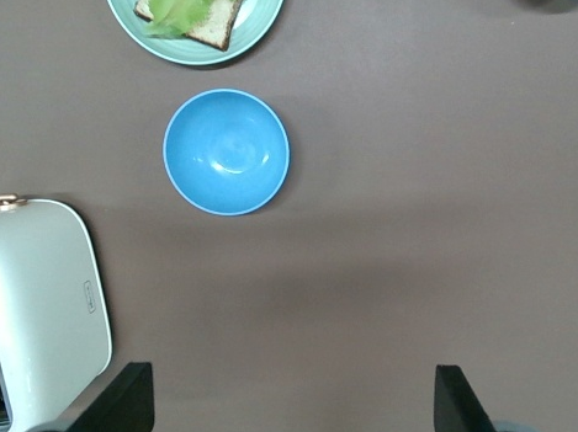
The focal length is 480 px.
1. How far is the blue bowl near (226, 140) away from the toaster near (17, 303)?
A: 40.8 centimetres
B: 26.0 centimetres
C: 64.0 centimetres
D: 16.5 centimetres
B: 26.0 centimetres
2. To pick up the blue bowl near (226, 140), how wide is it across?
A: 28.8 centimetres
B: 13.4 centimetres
B: 13.4 centimetres
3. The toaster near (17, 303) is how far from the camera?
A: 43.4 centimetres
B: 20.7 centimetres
A: 43.4 centimetres
